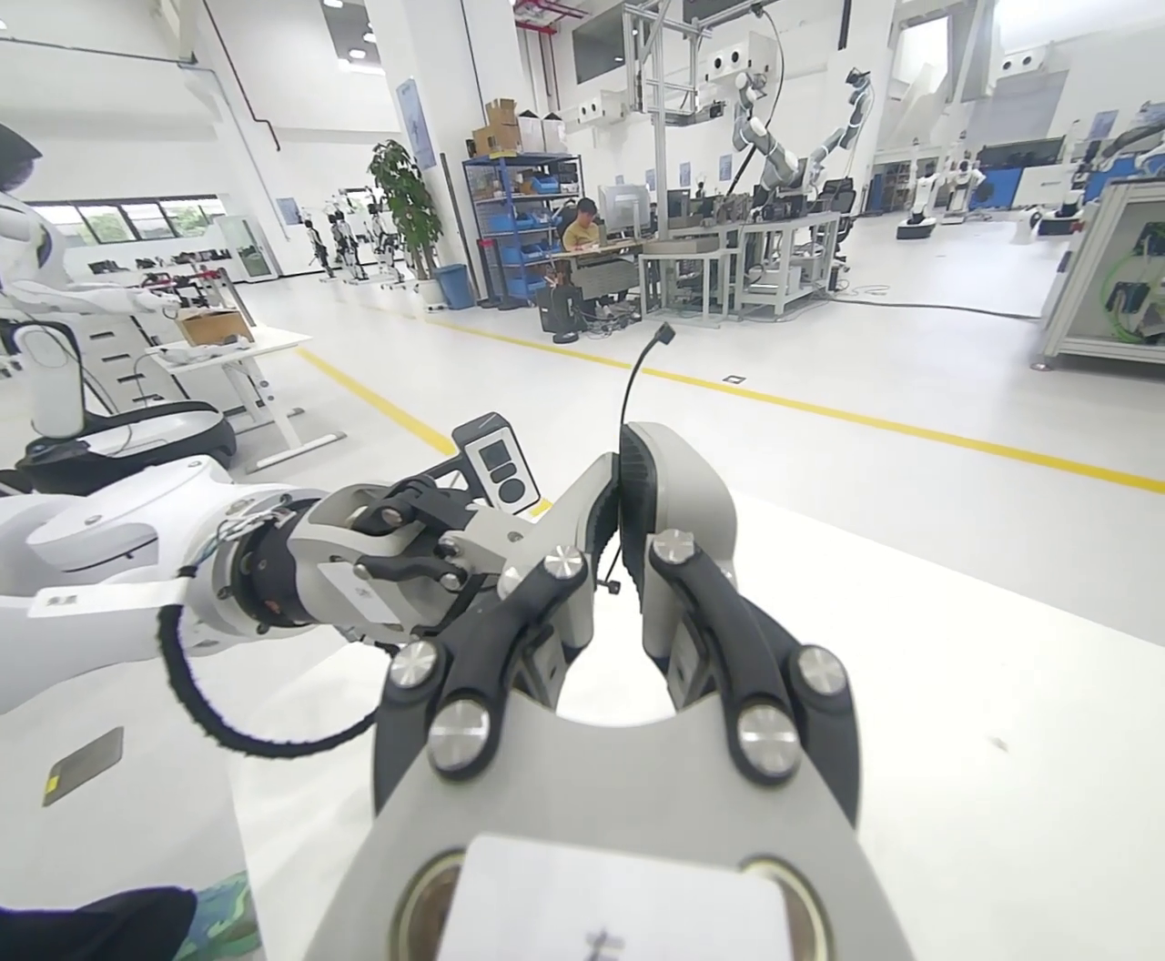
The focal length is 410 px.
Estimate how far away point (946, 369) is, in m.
2.482
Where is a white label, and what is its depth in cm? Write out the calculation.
Position in the image: (528, 899)
Endpoints: (454, 897), (782, 897)
Size in pixels = 782 − 454 = 328 px
Actual size ≈ 3.6 cm
Depth = focal length × actual size / size in pixels = 410 × 3.6 / 328 = 4.5 cm
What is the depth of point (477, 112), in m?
4.308
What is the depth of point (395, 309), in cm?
541.5
